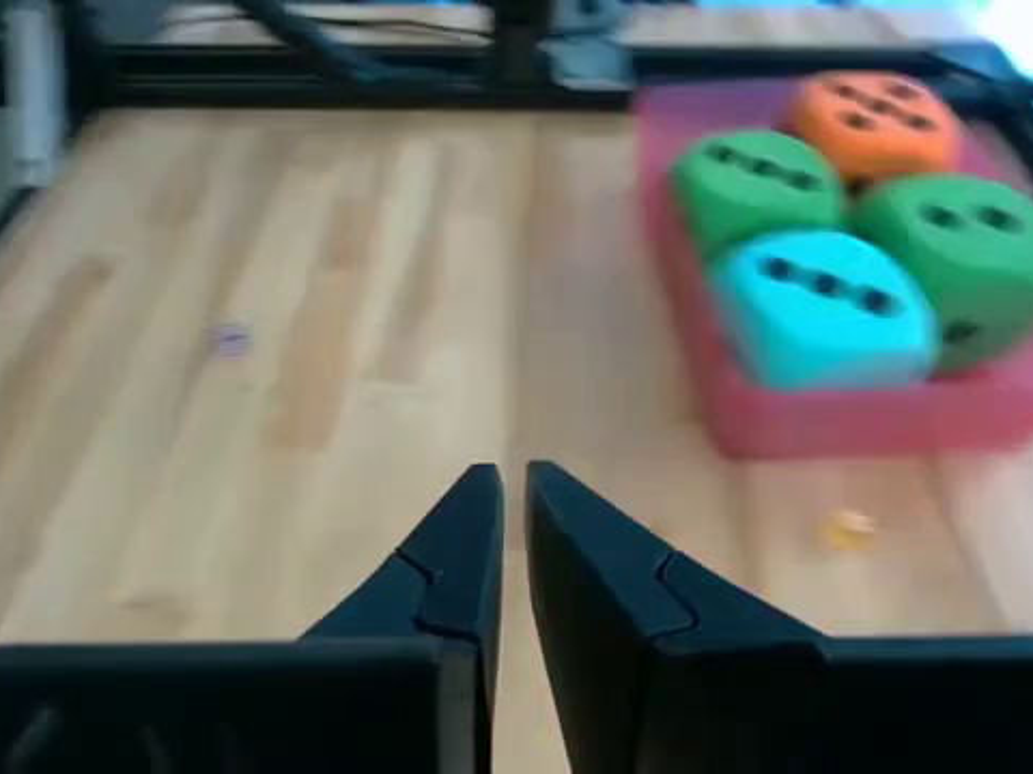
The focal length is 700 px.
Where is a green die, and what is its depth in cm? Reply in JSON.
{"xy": [969, 235], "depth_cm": 33.8}
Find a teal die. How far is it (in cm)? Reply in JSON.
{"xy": [827, 312], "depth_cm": 31.2}
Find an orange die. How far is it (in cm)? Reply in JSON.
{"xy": [870, 117], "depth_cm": 39.8}
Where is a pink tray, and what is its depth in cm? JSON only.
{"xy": [973, 411], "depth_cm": 33.0}
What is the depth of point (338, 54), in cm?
55.0
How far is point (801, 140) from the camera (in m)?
0.41
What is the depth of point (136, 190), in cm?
53.0
